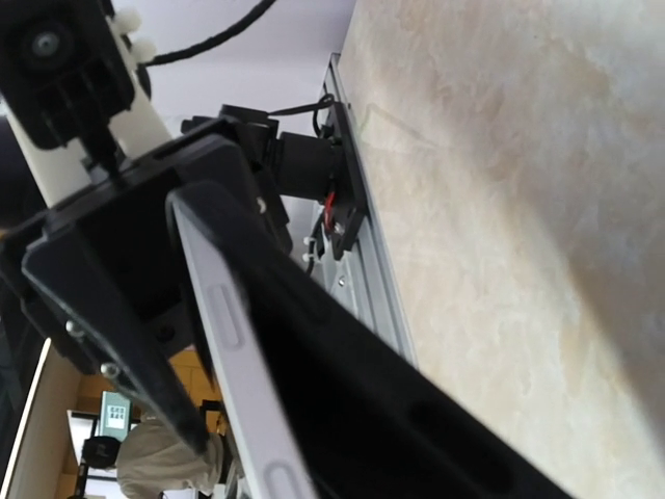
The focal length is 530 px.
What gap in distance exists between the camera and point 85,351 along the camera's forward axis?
0.564 ft

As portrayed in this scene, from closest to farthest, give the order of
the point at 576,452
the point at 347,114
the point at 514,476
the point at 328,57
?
the point at 514,476 → the point at 576,452 → the point at 347,114 → the point at 328,57

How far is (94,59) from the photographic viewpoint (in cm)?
14.0

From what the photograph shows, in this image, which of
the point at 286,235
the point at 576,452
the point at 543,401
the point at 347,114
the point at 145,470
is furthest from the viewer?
the point at 145,470

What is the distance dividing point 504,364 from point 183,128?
354mm

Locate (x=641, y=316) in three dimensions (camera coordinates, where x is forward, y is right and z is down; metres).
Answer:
(0.149, 0.097, 0.021)

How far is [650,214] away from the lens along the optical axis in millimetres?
150

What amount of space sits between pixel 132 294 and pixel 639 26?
0.655 ft

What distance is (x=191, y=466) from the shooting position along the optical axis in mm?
2609

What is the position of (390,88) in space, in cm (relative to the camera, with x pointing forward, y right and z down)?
(41.9, 5.1, -13.1)

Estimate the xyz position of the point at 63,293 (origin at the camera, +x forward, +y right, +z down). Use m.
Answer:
(0.136, -0.072, 0.012)

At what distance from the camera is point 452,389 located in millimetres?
260

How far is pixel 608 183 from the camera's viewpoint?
6.73 inches

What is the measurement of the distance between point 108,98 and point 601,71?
0.172 meters

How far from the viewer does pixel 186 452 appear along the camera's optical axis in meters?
2.657

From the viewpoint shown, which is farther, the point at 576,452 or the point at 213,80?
the point at 213,80

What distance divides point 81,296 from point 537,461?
0.556ft

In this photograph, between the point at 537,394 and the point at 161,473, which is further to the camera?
the point at 161,473

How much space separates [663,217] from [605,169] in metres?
0.034

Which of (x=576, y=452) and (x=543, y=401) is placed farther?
(x=543, y=401)

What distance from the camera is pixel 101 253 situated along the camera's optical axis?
16.3 centimetres

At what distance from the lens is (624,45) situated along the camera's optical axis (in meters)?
0.166

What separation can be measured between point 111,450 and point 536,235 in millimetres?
3266
